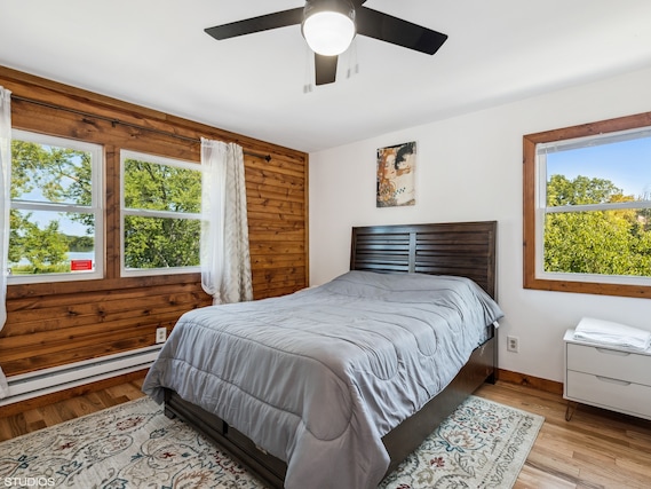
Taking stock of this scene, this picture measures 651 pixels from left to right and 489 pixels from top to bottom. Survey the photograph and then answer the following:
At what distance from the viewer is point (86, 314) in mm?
2722

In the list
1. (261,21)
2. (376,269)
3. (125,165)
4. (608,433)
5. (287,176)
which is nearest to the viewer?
(261,21)

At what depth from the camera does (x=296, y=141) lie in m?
4.02

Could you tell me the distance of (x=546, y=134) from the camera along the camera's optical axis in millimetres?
2692

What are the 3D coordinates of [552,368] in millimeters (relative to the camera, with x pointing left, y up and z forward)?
(-1812, -987, 2663)

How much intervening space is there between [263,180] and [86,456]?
290 cm

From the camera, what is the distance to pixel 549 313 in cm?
268

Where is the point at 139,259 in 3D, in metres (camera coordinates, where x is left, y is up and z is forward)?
(1.68, -0.13, 3.06)

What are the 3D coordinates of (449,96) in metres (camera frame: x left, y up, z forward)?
(-1.02, 1.22, 2.76)

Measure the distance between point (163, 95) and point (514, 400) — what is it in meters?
3.68

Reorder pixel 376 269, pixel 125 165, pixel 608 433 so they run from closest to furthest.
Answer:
1. pixel 608 433
2. pixel 125 165
3. pixel 376 269

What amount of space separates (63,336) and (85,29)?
214 centimetres

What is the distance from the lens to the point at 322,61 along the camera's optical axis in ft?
5.63

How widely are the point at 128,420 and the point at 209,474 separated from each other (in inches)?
35.3

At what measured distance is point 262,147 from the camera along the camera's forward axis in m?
3.97

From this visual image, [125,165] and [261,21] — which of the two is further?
[125,165]

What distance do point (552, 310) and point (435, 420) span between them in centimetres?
146

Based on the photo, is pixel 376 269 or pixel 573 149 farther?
pixel 376 269

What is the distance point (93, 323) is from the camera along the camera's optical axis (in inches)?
108

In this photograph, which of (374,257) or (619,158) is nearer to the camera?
(619,158)

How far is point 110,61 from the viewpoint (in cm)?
225

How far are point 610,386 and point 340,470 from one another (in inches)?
76.6

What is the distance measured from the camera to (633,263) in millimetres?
2400
